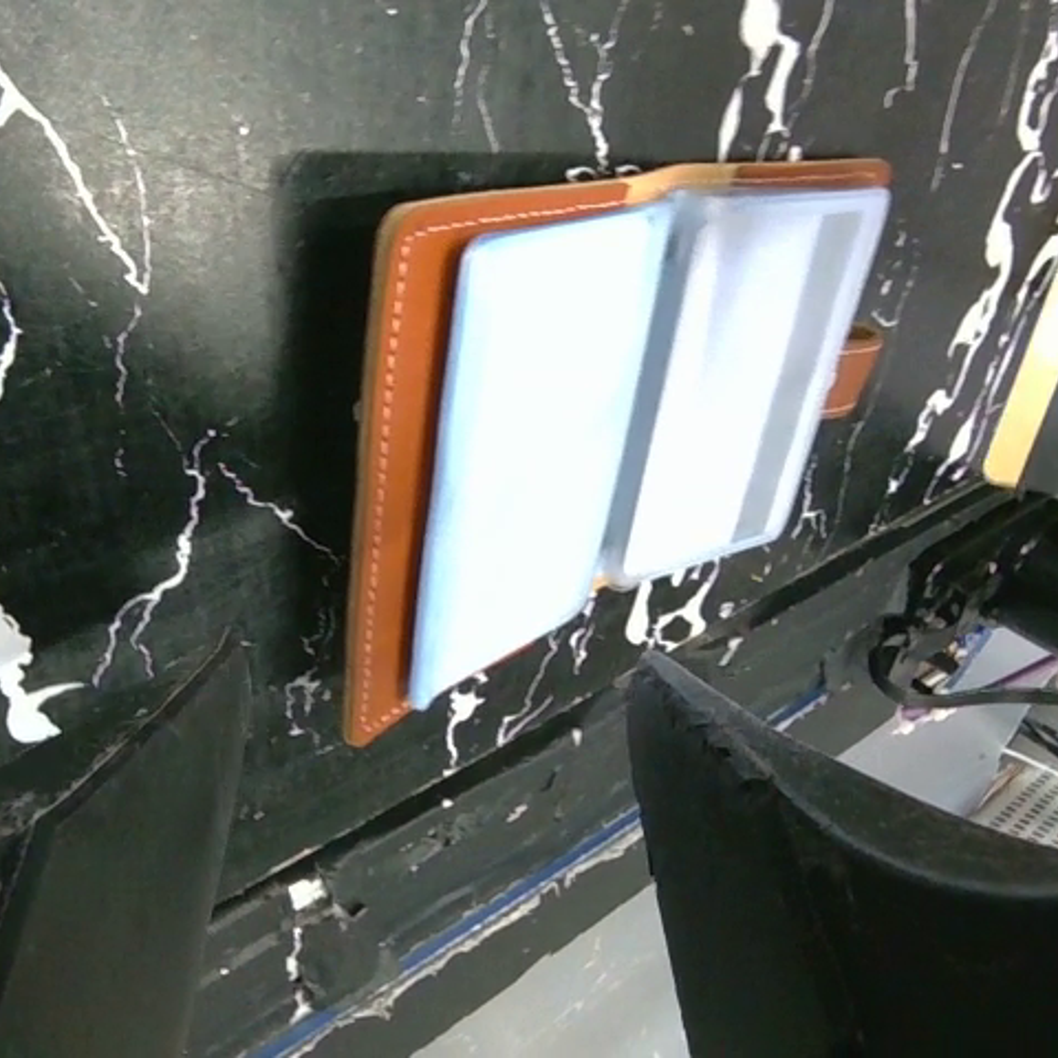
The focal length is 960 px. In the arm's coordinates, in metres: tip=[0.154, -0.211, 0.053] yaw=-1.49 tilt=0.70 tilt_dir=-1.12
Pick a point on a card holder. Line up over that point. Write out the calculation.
Card holder: at (411, 523)
Spot straight below the gripper: (345, 577)
Gap right in the image ≈ 0.014 m
Gap up in the image ≈ 0.006 m
Image right, in the arm's axes = (cos(yaw), sin(yaw)) = (cos(-1.49), sin(-1.49)) = (0.081, -0.997)
Image up, in the arm's axes = (-sin(yaw), cos(yaw)) = (0.997, 0.081)
Move = gap right · image right + gap up · image up = 0.014 · (0.081, -0.997) + 0.006 · (0.997, 0.081) = (0.007, -0.013) m
Goal = tip + move = (0.154, -0.211) + (0.007, -0.013) = (0.161, -0.224) m
Distance to move = √(0.007² + (-0.013)²) = 0.015 m
Lined up before moving (within 0.02 m)? 0.015 < 0.02, so yes
